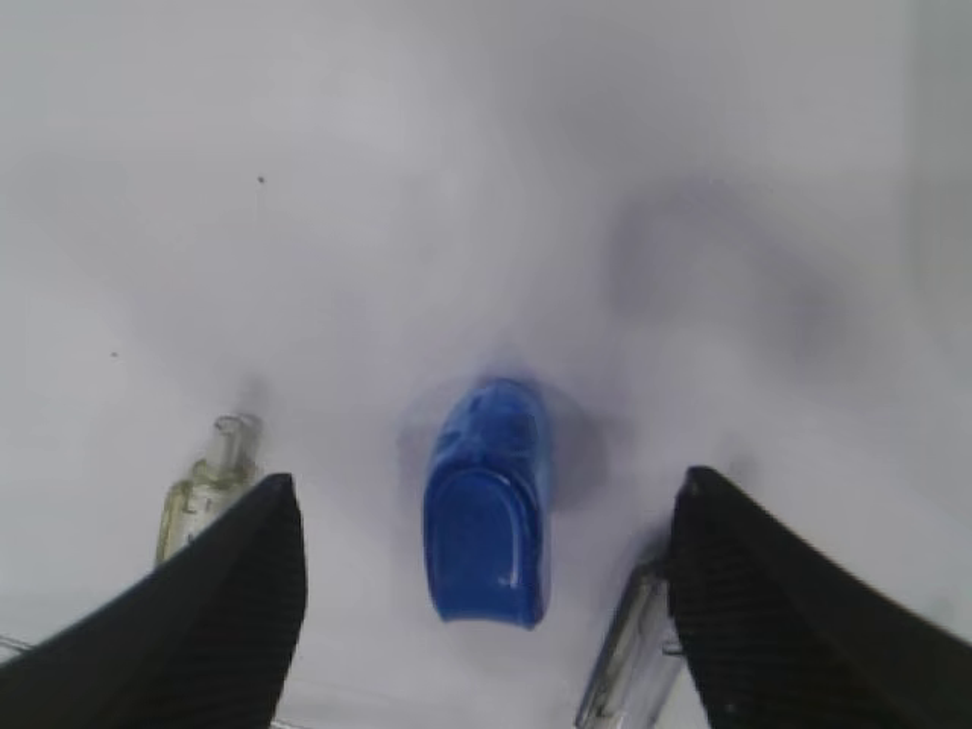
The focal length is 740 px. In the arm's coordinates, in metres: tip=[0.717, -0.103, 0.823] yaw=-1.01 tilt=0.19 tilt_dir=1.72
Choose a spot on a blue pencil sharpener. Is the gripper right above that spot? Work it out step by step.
Blue pencil sharpener: at (489, 521)
Where the gripper would land: (482, 492)
Gap right in the picture ≈ 0.002 m
Gap up in the picture ≈ 0.000 m
Picture right, in the arm's axes = (cos(yaw), sin(yaw)) = (cos(-1.01), sin(-1.01)) = (0.532, -0.847)
Picture up, in the arm's axes = (-sin(yaw), cos(yaw)) = (0.847, 0.532)
Move = gap right × picture right + gap up × picture up = 0.002 × (0.532, -0.847) + 0.000 × (0.847, 0.532) = (0.001, -0.002) m
Target = tip + move = (0.717, -0.103) + (0.001, -0.002) = (0.718, -0.105) m
Distance to move = √(0.001² + (-0.002)²) = 0.002 m
Lined up (within 0.02 m)? 0.002 < 0.02, so yes
